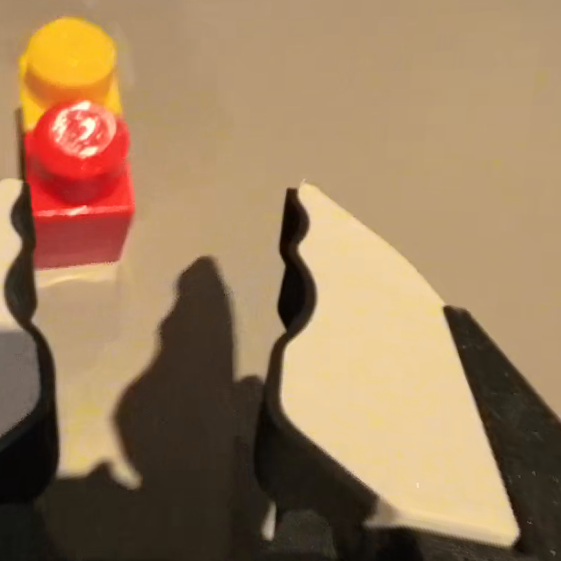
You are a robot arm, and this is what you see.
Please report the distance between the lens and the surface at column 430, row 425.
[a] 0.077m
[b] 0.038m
[a] 0.077m
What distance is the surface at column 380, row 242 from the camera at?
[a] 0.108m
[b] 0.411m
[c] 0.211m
[a] 0.108m
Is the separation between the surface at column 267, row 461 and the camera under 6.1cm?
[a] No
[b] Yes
[a] No
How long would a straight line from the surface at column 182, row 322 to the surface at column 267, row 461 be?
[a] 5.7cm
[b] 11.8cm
[b] 11.8cm
